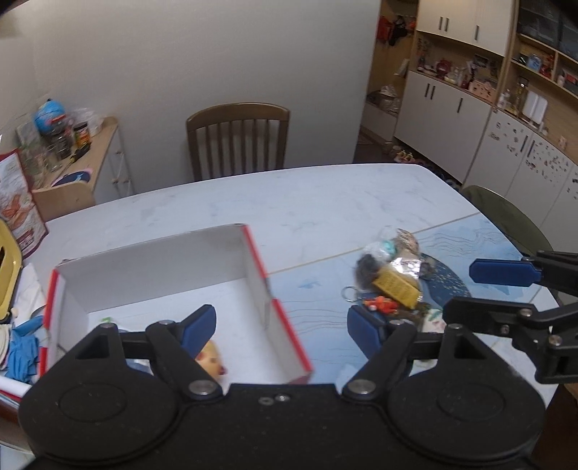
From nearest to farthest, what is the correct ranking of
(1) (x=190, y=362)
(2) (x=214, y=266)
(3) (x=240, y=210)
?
(1) (x=190, y=362)
(2) (x=214, y=266)
(3) (x=240, y=210)

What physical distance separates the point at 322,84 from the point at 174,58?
2.367ft

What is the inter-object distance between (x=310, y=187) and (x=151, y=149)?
84.2cm

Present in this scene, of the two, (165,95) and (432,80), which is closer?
(165,95)

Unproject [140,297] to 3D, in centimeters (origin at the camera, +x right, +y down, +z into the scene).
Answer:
(-21.3, 7.4, 35.6)

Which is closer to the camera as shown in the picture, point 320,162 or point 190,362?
point 190,362

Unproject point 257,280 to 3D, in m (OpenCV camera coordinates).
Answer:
(-0.031, 0.039, 0.319)

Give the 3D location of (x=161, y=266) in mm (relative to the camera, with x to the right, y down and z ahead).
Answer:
(-165, 27, 337)

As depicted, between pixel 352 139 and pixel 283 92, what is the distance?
1.760 feet

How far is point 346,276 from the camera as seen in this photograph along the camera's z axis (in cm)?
43.6

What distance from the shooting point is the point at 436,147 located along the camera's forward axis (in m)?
2.10

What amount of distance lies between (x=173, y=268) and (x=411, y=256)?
371 mm

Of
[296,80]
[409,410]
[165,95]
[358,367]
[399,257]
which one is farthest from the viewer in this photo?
[296,80]

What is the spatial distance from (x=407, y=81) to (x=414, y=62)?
23.8cm

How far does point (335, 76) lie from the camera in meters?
1.15

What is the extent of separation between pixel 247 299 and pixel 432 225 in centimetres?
45.0

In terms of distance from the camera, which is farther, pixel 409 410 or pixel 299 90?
pixel 299 90

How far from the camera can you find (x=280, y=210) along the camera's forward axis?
0.54 meters

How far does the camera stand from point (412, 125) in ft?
7.49

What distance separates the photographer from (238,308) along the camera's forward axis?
37.3cm

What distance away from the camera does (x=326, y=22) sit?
3.041 ft

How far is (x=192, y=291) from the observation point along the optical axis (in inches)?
15.20

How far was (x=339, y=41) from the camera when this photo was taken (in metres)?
1.02
